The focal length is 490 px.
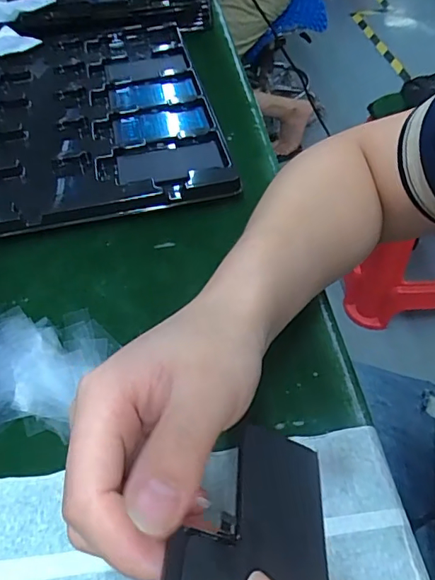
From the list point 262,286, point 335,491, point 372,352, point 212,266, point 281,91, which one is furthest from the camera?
point 281,91

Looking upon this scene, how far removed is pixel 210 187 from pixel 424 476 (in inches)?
13.01

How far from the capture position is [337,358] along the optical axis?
0.30 m

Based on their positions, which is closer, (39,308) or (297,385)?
(297,385)

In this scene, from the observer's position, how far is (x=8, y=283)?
353mm

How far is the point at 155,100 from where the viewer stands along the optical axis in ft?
1.59

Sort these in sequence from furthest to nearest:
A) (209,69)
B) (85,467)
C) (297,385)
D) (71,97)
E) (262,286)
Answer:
(209,69)
(71,97)
(297,385)
(262,286)
(85,467)

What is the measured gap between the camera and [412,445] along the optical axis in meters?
0.48

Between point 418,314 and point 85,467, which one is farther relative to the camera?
point 418,314

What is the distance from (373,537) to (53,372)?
0.654 ft

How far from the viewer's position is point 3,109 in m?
0.48

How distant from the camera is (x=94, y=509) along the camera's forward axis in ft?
0.49

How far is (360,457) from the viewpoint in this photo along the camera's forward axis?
0.26 metres

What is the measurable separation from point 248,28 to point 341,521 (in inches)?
50.18

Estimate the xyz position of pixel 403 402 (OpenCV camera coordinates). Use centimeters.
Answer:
(19.2, 11.6, 51.5)

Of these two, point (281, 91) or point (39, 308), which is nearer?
point (39, 308)

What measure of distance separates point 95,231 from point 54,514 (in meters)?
0.20

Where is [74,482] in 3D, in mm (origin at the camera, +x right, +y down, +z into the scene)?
(-45, 60, 154)

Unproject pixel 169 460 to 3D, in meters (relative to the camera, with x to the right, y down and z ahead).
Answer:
(-0.014, 0.049, 0.143)

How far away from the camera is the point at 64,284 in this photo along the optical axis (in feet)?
1.15

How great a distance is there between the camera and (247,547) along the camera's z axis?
0.16 metres

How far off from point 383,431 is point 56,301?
1.155 feet

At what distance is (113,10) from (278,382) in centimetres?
49.1
